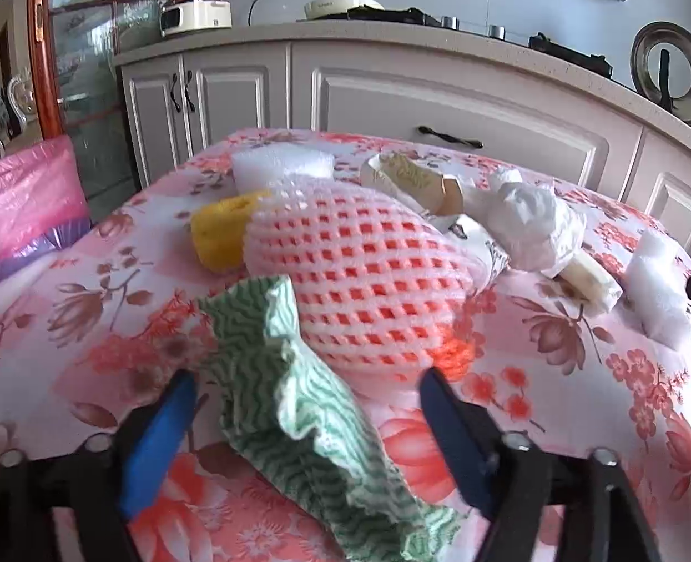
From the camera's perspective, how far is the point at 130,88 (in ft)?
2.92

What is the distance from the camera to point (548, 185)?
0.43 meters

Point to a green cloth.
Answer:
(309, 419)

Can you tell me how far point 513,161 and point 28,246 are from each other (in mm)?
720

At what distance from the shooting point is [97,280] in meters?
0.20

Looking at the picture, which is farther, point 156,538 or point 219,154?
point 219,154

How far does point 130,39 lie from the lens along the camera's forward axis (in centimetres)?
95.3

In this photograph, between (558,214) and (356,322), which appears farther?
(558,214)

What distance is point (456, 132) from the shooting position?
586 mm

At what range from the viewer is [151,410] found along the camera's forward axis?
7.7 centimetres

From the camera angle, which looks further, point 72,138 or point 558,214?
point 72,138

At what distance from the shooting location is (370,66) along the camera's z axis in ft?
1.90

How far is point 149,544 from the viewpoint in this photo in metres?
0.09

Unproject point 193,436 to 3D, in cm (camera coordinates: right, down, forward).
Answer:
(-6.6, 7.0, 13.1)

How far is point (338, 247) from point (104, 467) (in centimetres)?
11.4

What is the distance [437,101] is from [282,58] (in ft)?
1.17

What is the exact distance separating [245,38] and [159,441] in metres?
0.83

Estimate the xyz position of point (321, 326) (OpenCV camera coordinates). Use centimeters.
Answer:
(-1.0, 1.9, 13.8)
